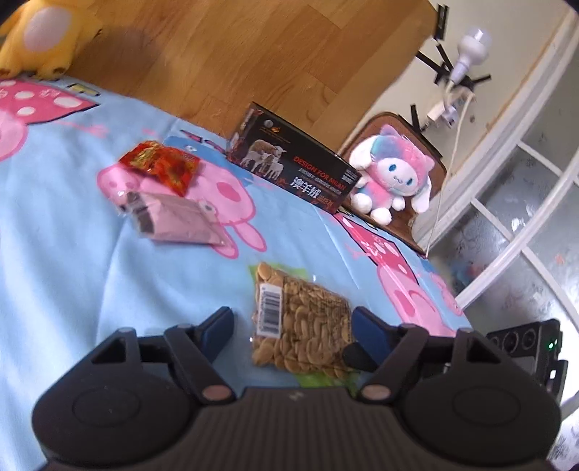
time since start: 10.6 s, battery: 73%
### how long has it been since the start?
10.6 s

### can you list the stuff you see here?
there's a brown packet with a white label, a pinkish packet, a red-orange packet, a dark box, a pastel plush, a yellow soft toy, a string of lights, a window and a black gripper on a floral bed.

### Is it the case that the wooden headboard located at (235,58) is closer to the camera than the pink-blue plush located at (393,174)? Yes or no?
yes

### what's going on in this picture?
a wide-angle view from a black gripper over a bed with a blue and pink floral sheet, with a few packets, a dark box and some soft toys lying on it.

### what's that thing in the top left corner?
it's a yellow-orange soft toy, only partly in view.

